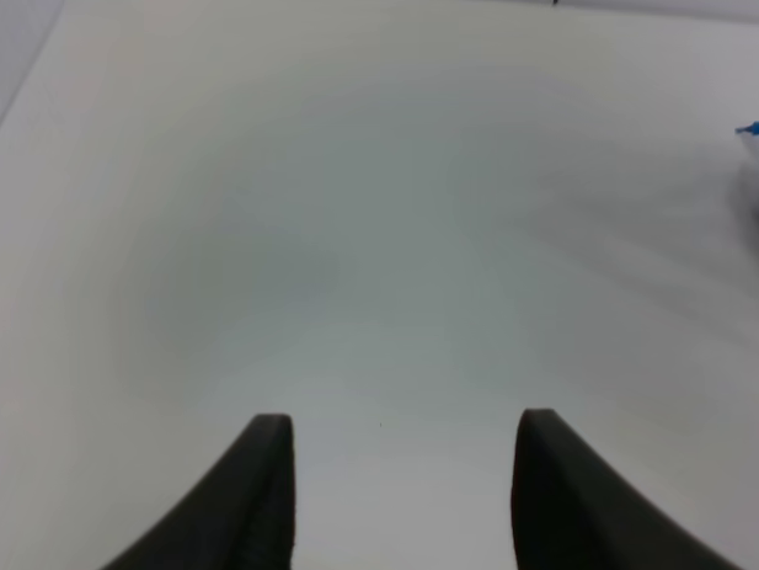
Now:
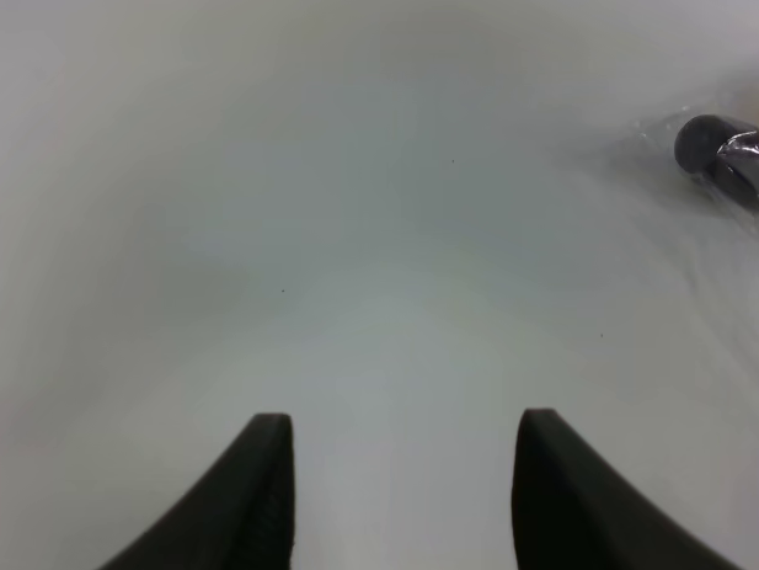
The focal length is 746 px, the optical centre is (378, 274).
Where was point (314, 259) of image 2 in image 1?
[421, 396]
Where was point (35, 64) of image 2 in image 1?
[160, 163]
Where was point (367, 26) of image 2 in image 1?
[483, 135]
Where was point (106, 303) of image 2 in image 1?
[216, 430]
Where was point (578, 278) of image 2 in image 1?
[699, 444]
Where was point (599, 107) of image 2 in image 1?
[726, 242]
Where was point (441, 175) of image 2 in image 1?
[554, 309]
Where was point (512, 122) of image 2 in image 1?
[631, 253]
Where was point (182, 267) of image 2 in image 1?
[291, 396]
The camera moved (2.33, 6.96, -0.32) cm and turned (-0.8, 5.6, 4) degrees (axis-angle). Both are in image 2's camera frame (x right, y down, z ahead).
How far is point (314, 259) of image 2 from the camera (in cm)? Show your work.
In image 1: (421, 396)
Lens distortion: small
With the camera's turn undone = (421, 396) rotated by (0.8, -5.6, -4) degrees = (356, 384)
Shift in y = 384 − 259 = 125 px
Pixels from centre = 384 − 274 = 110 px
Depth = (focal length × move down − pixels from centre × move ahead) ÷ shift = (746 × 6.96 − 110 × (-0.32)) ÷ 125 = (5192.16 − (-35.2)) ÷ 125 = 5227.36 ÷ 125 = 41.8 cm
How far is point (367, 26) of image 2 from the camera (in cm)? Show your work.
In image 1: (483, 135)
Lens distortion: small
With the camera's turn undone = (483, 135) rotated by (0.8, -5.6, -4) degrees = (399, 121)
Shift in y = 121 − 26 = 95 px
Pixels from centre = 121 − 274 = -153 px
Depth = (focal length × move down − pixels from centre × move ahead) ÷ shift = (746 × 6.96 − (-153) × (-0.32)) ÷ 95 = (5192.16 − 48.96) ÷ 95 = 5143.2 ÷ 95 = 54.1 cm
